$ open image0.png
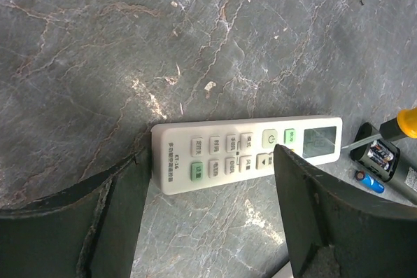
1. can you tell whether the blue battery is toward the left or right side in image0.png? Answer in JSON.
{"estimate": "right"}
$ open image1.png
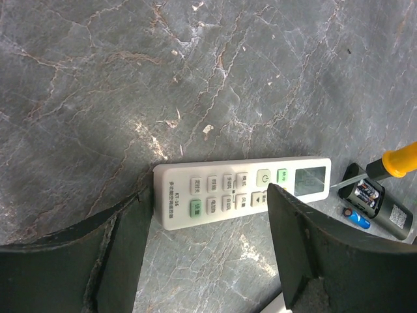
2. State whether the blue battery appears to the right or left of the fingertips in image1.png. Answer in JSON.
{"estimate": "right"}
